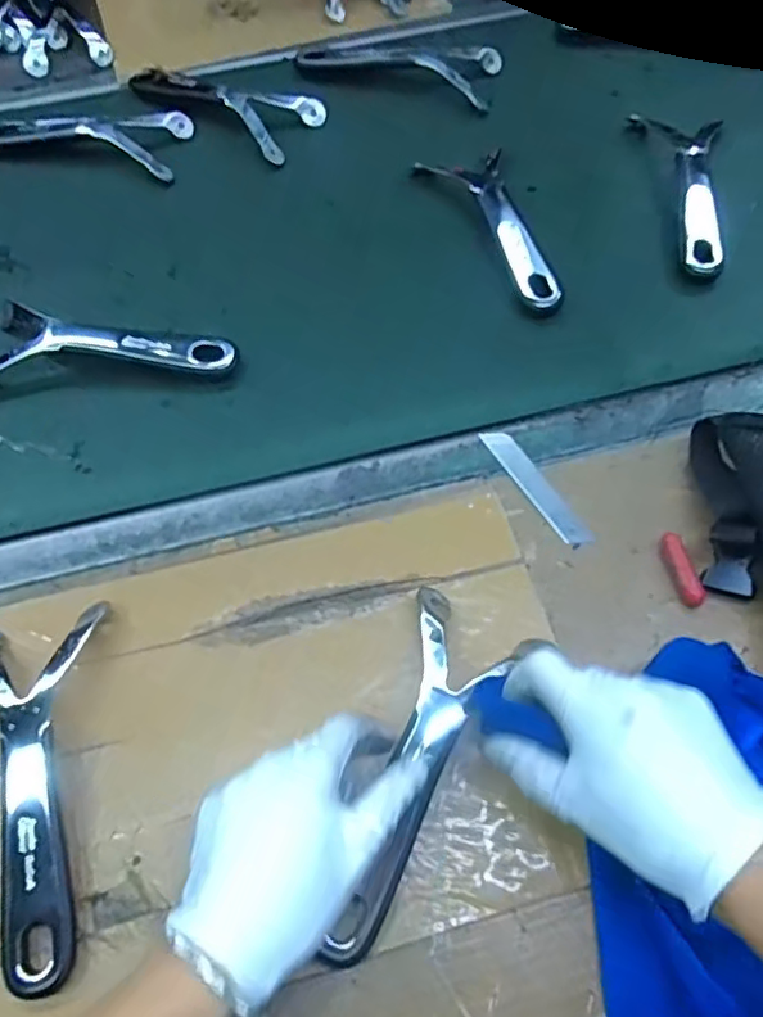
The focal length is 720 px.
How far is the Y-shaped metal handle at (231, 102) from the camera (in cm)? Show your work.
Edges: (128, 86), (326, 121)
Physical span ~ 19.4 cm
Apparent span = sqrt((326 - 128)**2 + (121 - 86)**2) = 201 px
Depth = focal length * physical span / apparent span = 720 * 19.4 / 201 = 69.5 cm
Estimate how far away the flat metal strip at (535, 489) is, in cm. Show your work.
Edges: (489, 432), (582, 546)
Physical span ~ 10.0 cm
Apparent span = sqrt((582 - 489)**2 + (546 - 432)**2) = 147 px
Depth = focal length * physical span / apparent span = 720 * 10.0 / 147 = 49.0 cm
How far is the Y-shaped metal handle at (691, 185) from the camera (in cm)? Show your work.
Edges: (706, 124), (708, 281)
Physical span ~ 13.3 cm
Apparent span = sqrt((708 - 706)**2 + (281 - 124)**2) = 157 px
Depth = focal length * physical span / apparent span = 720 * 13.3 / 157 = 61.0 cm
